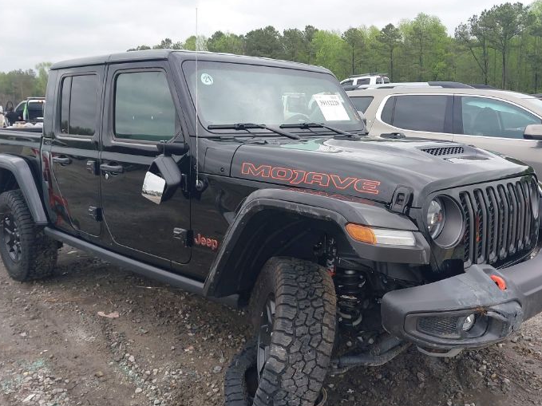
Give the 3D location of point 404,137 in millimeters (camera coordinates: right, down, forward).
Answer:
(955, -468, 3698)

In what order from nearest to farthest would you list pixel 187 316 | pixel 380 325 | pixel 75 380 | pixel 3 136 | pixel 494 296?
1. pixel 494 296
2. pixel 380 325
3. pixel 75 380
4. pixel 187 316
5. pixel 3 136

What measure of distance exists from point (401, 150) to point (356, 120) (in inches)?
47.4

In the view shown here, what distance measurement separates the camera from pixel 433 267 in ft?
7.64

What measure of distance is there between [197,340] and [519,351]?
2.25m

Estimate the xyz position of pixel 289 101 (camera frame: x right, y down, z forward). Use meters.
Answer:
(0.13, -0.71, 3.64)

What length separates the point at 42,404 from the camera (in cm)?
301

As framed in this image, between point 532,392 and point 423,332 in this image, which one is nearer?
point 423,332

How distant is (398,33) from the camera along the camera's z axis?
49.1 metres

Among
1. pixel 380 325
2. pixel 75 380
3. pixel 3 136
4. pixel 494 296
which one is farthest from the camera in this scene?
pixel 3 136

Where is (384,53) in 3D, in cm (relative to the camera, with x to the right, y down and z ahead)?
(1072, -1409, 4913)

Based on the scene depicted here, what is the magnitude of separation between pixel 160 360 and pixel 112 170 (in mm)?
1352

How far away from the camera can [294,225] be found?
2685 millimetres

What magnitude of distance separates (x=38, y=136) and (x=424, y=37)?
49447 millimetres

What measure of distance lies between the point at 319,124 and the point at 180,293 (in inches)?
80.0

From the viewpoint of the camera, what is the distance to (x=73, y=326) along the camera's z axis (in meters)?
4.06

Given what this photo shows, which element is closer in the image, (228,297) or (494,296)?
(494,296)

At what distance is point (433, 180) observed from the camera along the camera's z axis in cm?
234

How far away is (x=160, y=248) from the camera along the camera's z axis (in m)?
3.48

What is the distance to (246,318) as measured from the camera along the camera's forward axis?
4.04 metres

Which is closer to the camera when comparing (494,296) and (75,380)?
(494,296)

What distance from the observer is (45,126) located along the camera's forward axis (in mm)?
4571

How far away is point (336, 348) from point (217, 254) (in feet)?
3.83
